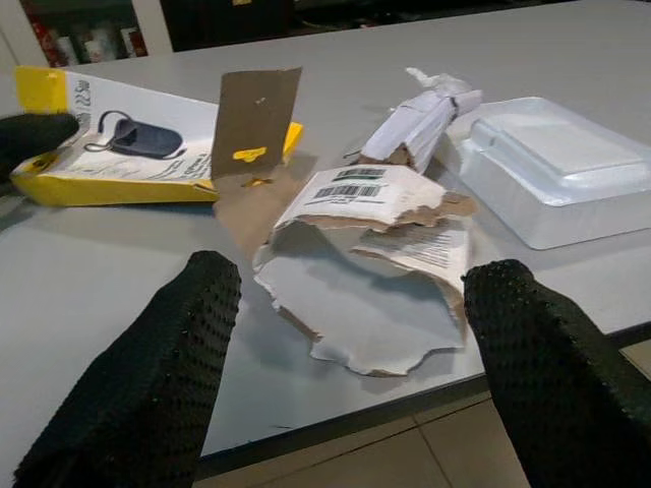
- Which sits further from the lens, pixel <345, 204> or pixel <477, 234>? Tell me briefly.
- Farther: pixel <477, 234>
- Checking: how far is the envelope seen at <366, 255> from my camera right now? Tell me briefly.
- It's roughly 17.4 centimetres from the lens.
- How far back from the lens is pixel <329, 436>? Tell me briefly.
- Maybe 15.9 centimetres.
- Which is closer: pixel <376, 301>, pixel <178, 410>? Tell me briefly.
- Should be pixel <178, 410>.
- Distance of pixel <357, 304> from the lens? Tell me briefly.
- Roughly 19.1 centimetres.
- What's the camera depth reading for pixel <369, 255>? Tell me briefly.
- That's 17.3 centimetres.
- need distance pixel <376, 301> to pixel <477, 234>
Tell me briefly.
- It's about 8.7 centimetres.
